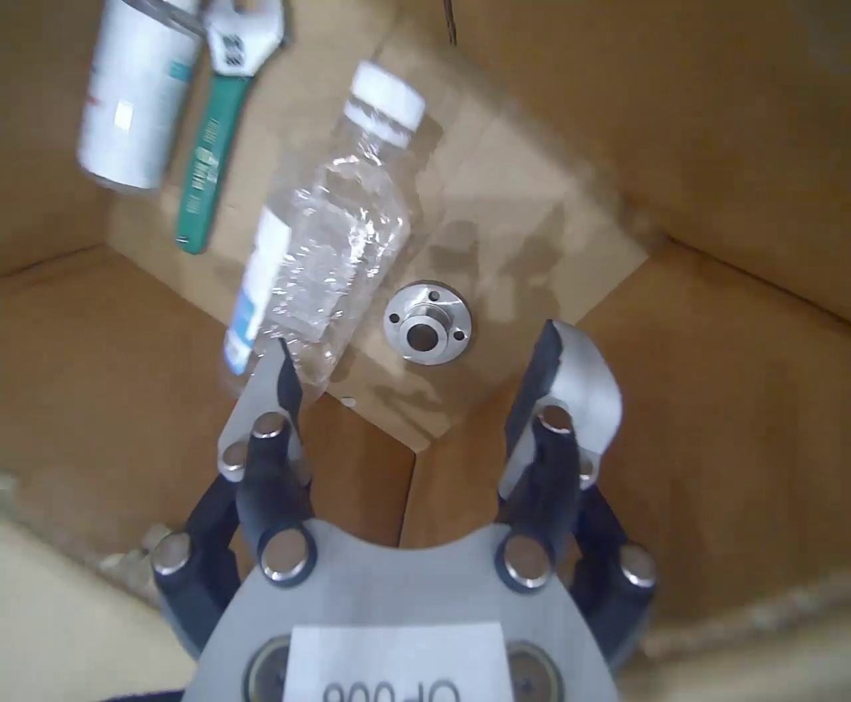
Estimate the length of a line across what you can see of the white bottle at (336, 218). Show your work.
Real size ≈ 13.0 cm
Opposite edges: (268, 342), (409, 86)
Apparent size = √((409 − 268)² + (342 − 86)²) = 292 px
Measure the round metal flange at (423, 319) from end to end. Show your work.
Real size ≈ 5.5 cm
Opposite edges: (396, 292), (458, 354)
Apparent size = √((458 − 396)² + (354 − 292)²) = 88 px
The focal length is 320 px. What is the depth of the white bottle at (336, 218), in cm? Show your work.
Depth = focal length × real size ÷ apparent size = 320 × 13.0 ÷ 292 = 14.2 cm
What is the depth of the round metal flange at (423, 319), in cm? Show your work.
Depth = focal length × real size ÷ apparent size = 320 × 5.5 ÷ 88 = 20.0 cm
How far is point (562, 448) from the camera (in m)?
0.076
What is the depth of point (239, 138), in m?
0.174
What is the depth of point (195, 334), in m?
0.218
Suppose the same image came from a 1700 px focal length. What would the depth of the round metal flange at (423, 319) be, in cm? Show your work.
Depth = focal length × real size ÷ apparent size = 1700 × 5.5 ÷ 88 = 106.2 cm
